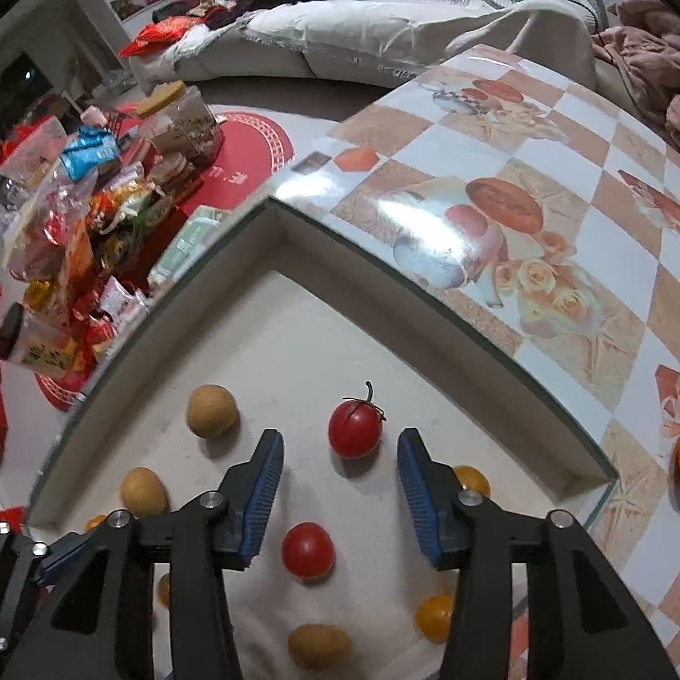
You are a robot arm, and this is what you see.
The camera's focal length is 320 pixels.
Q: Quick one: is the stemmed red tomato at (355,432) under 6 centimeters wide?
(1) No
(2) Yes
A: (2) Yes
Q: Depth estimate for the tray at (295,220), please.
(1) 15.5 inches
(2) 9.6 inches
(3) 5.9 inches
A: (3) 5.9 inches
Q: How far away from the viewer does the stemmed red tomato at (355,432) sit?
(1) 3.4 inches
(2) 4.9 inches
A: (2) 4.9 inches
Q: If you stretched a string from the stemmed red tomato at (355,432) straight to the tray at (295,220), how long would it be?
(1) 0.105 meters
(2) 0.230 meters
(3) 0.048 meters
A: (1) 0.105 meters
